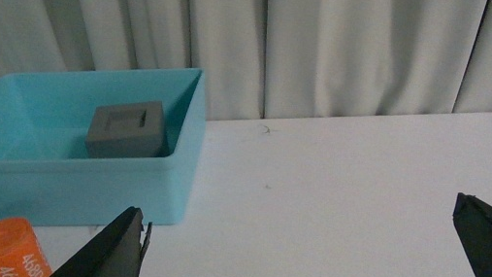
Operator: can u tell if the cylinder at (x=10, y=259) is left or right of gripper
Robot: Left, I think.
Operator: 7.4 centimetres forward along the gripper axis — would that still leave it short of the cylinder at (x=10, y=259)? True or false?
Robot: true
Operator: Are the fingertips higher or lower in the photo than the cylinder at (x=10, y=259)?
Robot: In the photo, the fingertips appear higher than the cylinder at (x=10, y=259).
